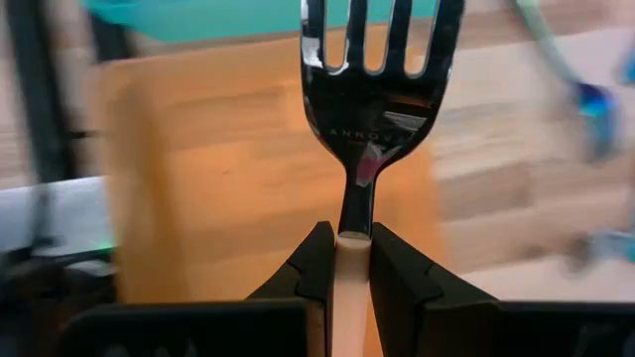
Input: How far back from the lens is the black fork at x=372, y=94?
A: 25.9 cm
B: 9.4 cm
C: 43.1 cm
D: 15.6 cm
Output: B
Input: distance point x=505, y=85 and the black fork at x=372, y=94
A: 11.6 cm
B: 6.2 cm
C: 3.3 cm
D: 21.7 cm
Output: D
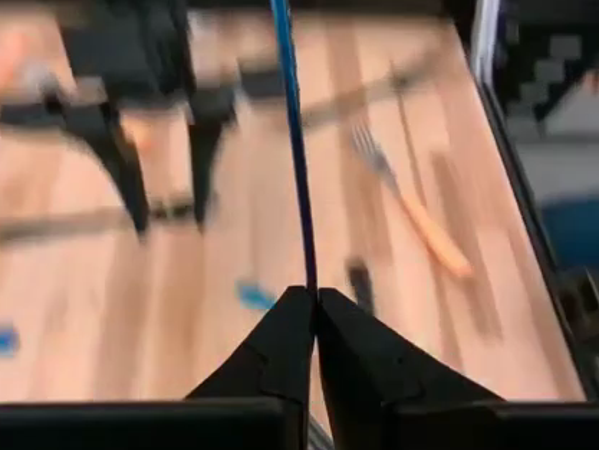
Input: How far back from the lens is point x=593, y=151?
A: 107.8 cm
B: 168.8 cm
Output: B
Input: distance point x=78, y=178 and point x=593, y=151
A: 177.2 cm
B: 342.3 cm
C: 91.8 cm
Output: A
